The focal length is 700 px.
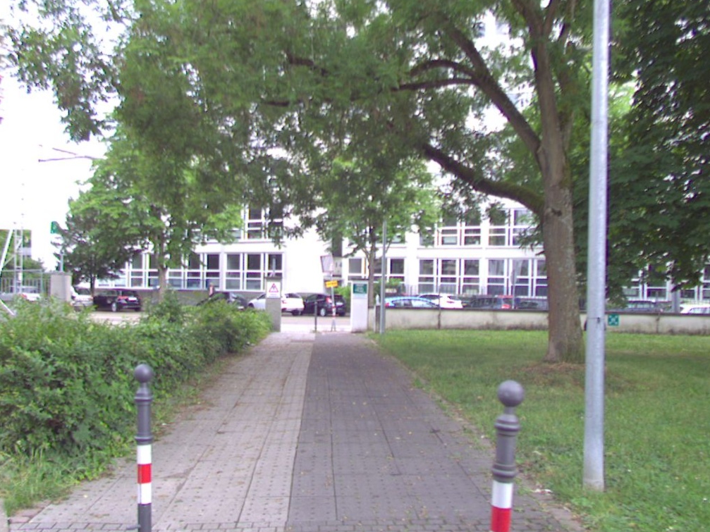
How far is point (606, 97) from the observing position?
472 centimetres

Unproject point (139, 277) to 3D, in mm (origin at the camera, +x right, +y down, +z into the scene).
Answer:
(-18359, 1003, 58467)

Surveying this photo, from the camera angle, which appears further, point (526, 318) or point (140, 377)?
point (526, 318)

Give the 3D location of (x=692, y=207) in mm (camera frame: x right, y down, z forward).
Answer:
(6919, -1149, 15105)

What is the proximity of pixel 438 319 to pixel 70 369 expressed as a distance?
20.3 meters

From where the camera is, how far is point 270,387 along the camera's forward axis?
28.7 ft

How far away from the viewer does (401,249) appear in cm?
5563

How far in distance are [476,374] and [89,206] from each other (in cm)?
3611

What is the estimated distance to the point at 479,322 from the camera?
24.8 metres

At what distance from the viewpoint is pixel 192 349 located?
9214 mm

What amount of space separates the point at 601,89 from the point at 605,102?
116mm

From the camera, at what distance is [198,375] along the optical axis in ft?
30.8

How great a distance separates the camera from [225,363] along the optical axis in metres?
11.2

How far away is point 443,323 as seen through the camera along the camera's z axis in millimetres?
24712

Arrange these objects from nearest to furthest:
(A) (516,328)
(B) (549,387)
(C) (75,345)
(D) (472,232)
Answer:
1. (C) (75,345)
2. (B) (549,387)
3. (A) (516,328)
4. (D) (472,232)

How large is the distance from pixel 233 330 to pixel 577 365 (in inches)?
272

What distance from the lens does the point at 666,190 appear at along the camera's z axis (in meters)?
14.1

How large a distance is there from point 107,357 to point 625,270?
11.7 metres

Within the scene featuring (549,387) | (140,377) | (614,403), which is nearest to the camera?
(140,377)

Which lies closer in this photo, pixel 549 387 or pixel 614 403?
pixel 614 403

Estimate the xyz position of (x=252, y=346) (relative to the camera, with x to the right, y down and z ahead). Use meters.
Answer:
(-2.27, 1.73, 15.35)

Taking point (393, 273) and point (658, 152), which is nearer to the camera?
point (658, 152)

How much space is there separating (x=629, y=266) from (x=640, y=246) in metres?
0.43
